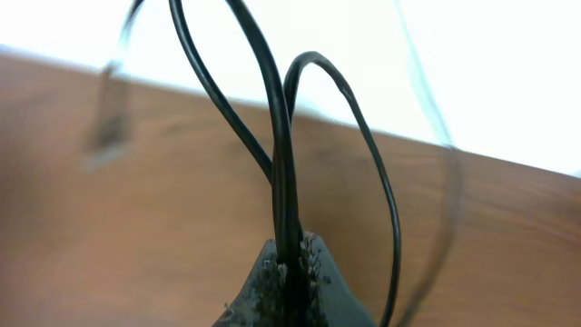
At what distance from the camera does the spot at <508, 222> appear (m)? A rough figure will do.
0.51
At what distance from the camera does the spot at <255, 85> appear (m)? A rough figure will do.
0.49
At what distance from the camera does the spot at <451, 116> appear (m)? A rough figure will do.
0.49
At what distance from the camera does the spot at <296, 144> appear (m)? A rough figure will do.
0.51
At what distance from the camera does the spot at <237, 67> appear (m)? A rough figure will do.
0.46
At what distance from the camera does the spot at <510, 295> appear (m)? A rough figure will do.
0.44
